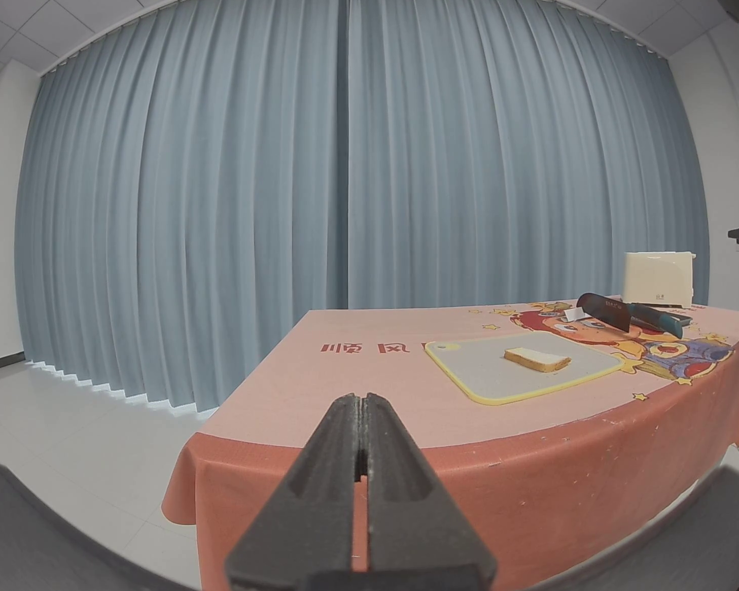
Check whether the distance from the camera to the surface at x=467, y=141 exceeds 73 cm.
yep

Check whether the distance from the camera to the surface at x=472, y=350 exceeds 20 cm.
yep

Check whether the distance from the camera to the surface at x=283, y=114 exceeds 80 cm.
yep

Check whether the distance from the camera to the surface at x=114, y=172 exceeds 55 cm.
yep

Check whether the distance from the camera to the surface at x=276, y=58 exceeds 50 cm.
yep

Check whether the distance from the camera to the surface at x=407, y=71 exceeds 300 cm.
nope

